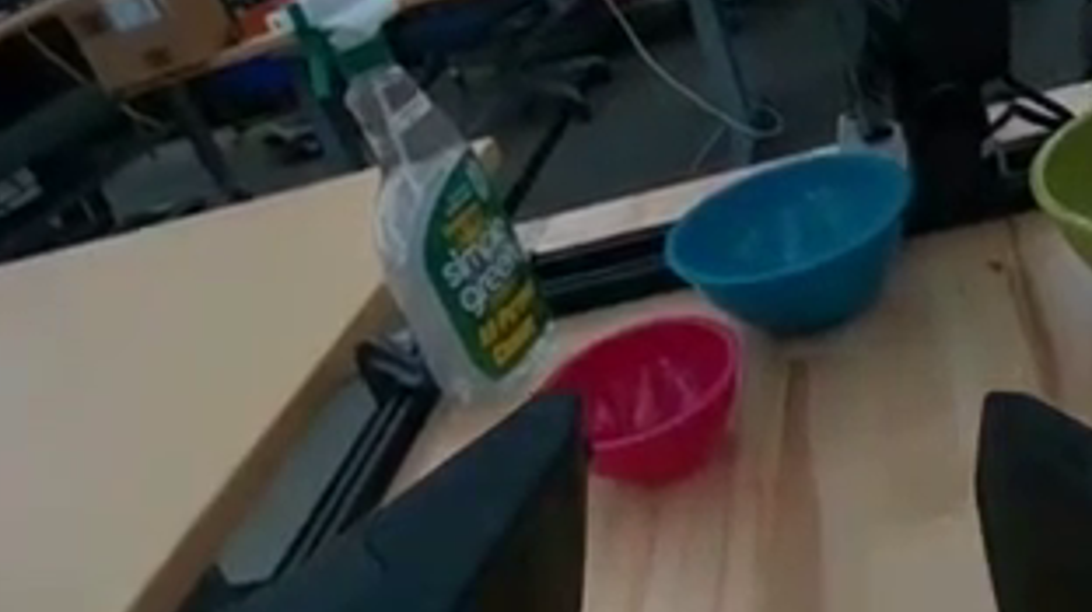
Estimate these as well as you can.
Give me the depth of the blue bowl at 806,274. Use a full sentence.

Judging by eye, the blue bowl at 806,274 is 63.4 centimeters from the camera.

Looking at the picture, what's the actual width of the blue bowl at 806,274? Use a full sentence.

The real-world width of the blue bowl at 806,274 is close to 14.3 centimeters.

Report the depth value at the red bowl at 649,379. Use a full sentence.

Looking through the camera, the red bowl at 649,379 is about 64.0 centimeters away.

